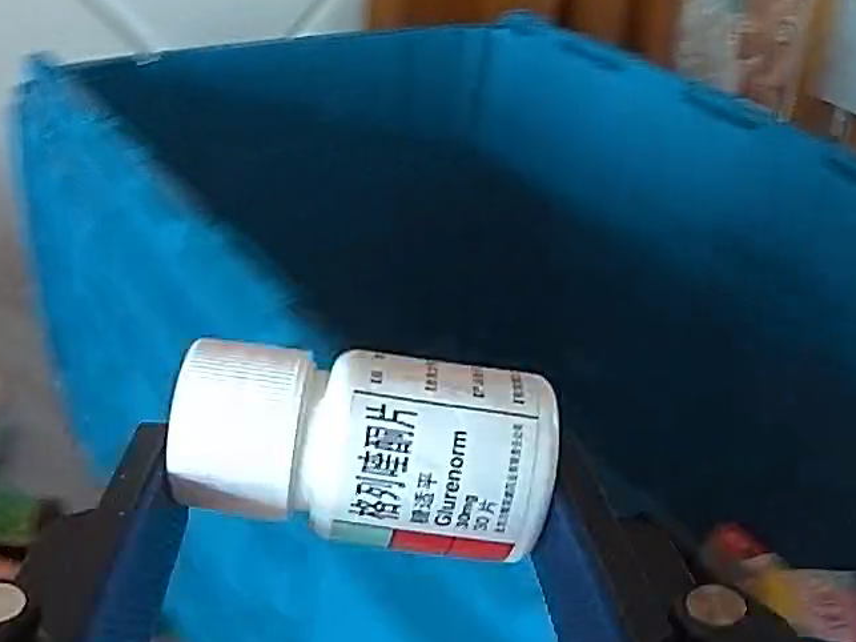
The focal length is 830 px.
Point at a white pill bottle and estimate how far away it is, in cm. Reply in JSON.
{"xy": [434, 457], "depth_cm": 10.2}
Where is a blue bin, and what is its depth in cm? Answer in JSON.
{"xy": [517, 193], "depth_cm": 62.7}
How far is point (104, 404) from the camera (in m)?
0.42
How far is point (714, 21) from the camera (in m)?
1.02
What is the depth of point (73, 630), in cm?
7.4
